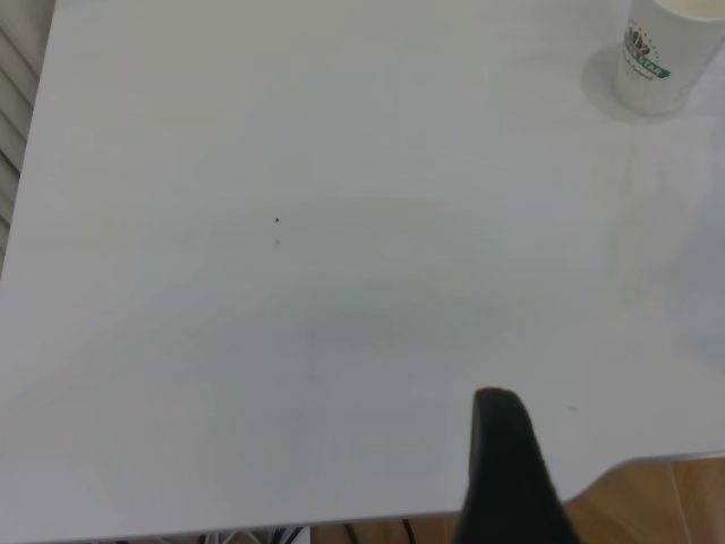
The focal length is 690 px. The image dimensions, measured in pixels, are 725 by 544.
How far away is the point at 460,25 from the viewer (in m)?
0.636

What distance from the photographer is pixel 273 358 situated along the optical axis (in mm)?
502

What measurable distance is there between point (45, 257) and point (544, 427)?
1.297 ft

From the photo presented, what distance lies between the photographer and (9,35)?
0.622 meters

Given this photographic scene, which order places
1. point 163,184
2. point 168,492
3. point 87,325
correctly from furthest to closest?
point 163,184 > point 87,325 > point 168,492

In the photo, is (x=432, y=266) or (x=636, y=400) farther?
(x=432, y=266)

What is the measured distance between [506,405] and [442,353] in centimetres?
38.4

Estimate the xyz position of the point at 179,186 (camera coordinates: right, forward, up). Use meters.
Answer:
(-0.156, 0.570, 0.077)

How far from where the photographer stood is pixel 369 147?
580 mm

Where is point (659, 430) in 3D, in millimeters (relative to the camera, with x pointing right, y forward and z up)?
(194, 470, -101)

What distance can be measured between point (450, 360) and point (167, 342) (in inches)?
8.14

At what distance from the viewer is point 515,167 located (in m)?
0.567

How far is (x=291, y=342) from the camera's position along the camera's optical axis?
0.506m

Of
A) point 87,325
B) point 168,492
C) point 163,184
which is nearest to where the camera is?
point 168,492

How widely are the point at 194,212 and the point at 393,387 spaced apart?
216 millimetres

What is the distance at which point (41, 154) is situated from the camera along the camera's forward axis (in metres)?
0.589

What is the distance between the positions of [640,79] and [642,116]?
0.039 metres

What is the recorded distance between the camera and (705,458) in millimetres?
468

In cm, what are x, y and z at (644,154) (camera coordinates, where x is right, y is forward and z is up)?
(22.2, 56.7, 10.2)

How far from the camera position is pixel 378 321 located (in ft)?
1.679

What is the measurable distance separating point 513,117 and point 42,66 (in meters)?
0.439

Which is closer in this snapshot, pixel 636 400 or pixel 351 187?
pixel 636 400
